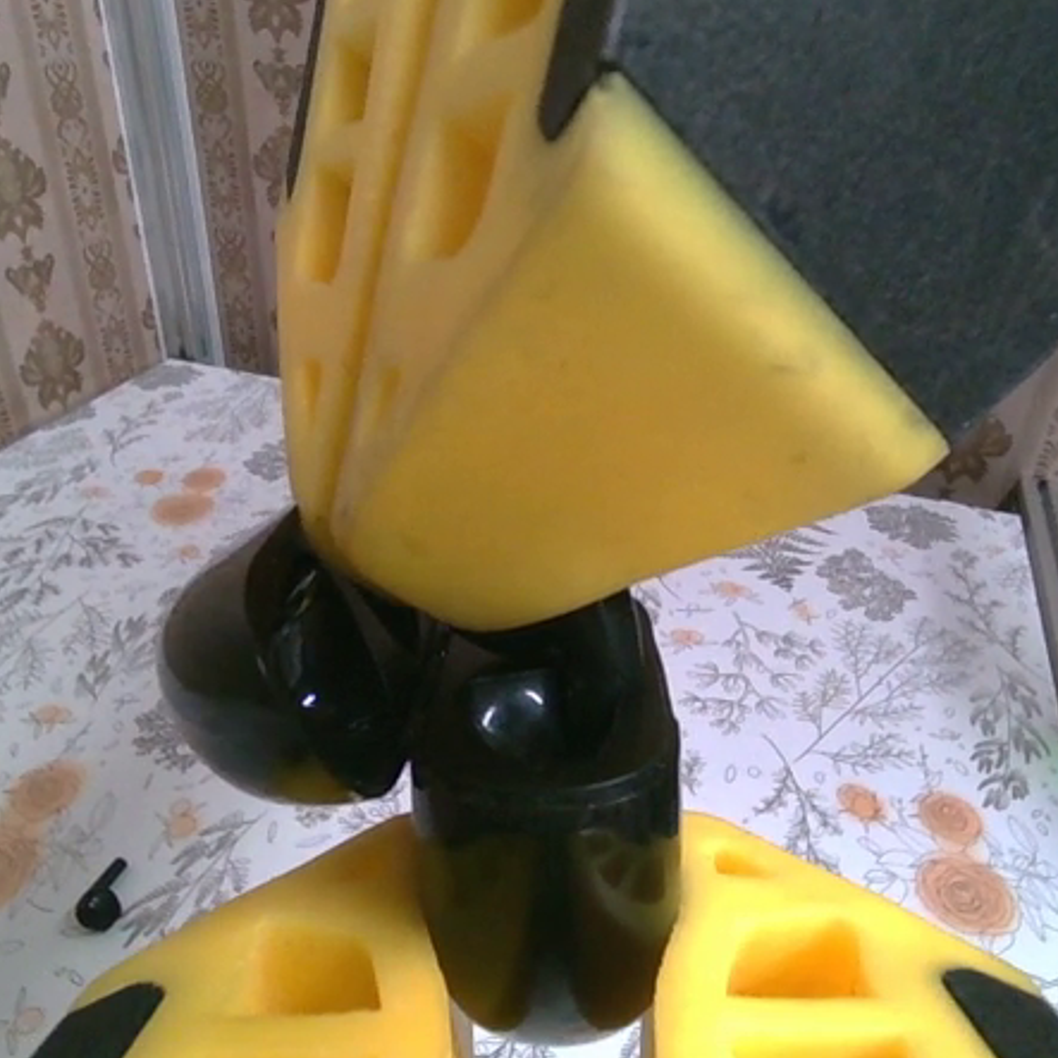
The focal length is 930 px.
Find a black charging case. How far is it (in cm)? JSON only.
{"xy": [545, 889], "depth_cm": 6.2}
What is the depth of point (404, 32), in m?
0.069
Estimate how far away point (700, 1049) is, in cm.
5.5
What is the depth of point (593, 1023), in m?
0.068
